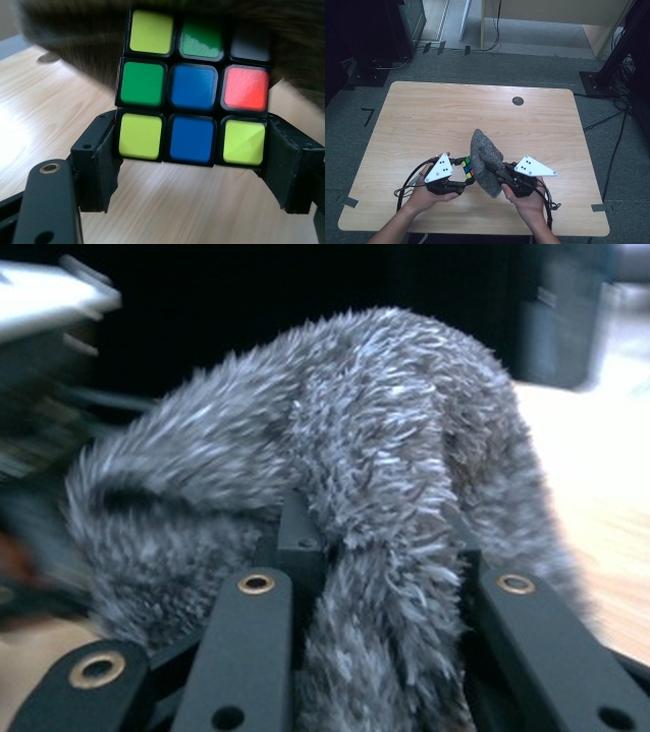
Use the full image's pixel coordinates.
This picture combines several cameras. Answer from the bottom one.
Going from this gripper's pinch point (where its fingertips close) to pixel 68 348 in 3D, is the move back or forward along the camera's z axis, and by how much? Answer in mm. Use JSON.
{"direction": "forward", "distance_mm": 61}

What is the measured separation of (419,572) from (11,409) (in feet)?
0.509

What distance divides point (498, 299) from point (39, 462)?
4.456 ft

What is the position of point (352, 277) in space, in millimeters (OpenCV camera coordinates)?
(76, -582, 1218)

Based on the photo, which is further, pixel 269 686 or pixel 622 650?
pixel 622 650

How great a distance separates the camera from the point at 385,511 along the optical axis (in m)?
0.079

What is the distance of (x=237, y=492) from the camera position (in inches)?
3.70

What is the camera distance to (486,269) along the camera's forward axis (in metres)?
1.233

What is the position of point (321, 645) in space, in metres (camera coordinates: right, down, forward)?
(0.000, 0.026, 0.073)

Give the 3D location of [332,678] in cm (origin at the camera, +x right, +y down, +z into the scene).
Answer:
(0.1, 3.0, 7.0)

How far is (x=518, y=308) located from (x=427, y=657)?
1.435m

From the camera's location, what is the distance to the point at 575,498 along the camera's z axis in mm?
335

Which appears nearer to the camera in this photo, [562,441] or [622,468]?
[622,468]

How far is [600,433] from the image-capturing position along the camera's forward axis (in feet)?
1.332

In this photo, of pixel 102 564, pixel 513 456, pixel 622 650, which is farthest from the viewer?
pixel 622 650

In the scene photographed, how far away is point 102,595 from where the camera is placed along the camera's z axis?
9.6 centimetres

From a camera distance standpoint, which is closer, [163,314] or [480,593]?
[480,593]

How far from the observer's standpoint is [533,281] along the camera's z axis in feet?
4.082

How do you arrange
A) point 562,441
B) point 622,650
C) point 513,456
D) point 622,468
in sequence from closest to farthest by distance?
point 513,456, point 622,650, point 622,468, point 562,441

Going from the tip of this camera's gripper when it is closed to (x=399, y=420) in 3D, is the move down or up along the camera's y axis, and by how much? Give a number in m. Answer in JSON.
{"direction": "up", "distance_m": 0.020}

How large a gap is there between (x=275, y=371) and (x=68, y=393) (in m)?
0.123

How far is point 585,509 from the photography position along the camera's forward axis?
0.323 meters

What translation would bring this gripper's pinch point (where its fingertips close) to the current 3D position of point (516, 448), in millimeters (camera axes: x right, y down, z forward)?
(43, -17, 6)

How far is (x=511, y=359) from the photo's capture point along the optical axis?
4.473 ft

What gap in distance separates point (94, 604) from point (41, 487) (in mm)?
74

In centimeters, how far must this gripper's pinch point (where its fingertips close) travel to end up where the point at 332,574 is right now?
3.5
